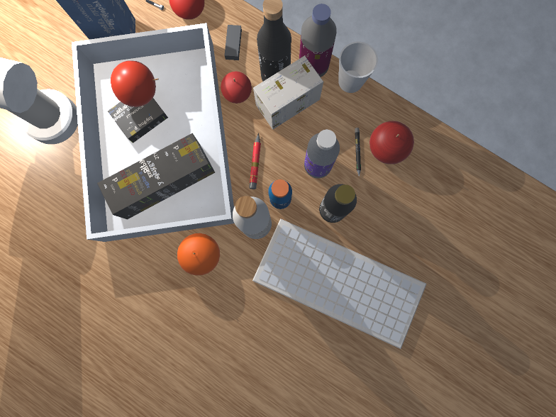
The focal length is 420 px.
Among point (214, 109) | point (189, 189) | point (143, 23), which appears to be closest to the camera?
point (214, 109)

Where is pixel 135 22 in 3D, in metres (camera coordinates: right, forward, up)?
(-0.300, 0.882, 0.393)

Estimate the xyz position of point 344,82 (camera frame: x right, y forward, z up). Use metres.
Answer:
(0.129, 0.812, 0.244)

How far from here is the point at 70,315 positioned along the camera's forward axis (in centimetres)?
79.8

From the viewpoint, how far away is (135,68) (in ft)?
2.46

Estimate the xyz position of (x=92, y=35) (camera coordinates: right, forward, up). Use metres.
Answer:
(-0.357, 0.805, 0.333)

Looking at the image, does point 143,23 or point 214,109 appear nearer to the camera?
point 214,109

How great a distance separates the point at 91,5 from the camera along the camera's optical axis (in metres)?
0.72

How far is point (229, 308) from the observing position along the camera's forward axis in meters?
0.80

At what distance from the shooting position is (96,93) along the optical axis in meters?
0.86

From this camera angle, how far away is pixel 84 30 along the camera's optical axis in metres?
0.79

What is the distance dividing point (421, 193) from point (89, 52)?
71.2 centimetres

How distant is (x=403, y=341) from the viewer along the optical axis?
2.526ft

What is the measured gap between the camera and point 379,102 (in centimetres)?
85.0

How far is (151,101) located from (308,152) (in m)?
0.34

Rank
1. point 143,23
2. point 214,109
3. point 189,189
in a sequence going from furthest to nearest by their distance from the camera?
point 143,23 > point 189,189 > point 214,109

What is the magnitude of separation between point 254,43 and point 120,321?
2.024 feet

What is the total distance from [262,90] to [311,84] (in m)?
0.09

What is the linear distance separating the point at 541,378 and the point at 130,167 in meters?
0.85

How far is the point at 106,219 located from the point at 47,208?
123 millimetres

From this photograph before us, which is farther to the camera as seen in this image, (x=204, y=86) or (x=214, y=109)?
(x=204, y=86)

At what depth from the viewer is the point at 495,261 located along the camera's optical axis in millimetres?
802
